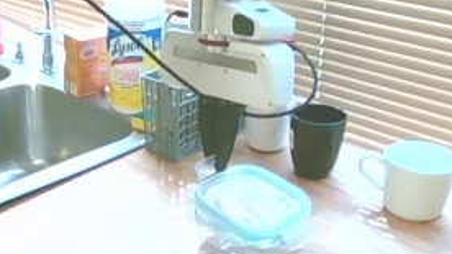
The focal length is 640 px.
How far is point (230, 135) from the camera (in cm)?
81.3
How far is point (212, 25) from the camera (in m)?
0.734
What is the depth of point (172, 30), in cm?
82.0
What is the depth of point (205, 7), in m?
0.732
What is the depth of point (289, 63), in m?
0.724
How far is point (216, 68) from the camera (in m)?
0.776
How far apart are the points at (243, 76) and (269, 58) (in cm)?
5.0
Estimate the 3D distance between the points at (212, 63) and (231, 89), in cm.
4.4
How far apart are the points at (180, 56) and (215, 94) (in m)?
0.070
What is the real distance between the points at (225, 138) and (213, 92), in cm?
6.0
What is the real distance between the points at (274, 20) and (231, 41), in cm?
5.5
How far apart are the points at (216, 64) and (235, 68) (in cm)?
3.0
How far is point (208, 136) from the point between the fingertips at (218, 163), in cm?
3.8
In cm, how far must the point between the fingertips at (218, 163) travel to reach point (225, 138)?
4.3
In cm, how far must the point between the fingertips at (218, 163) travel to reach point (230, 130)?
5.2
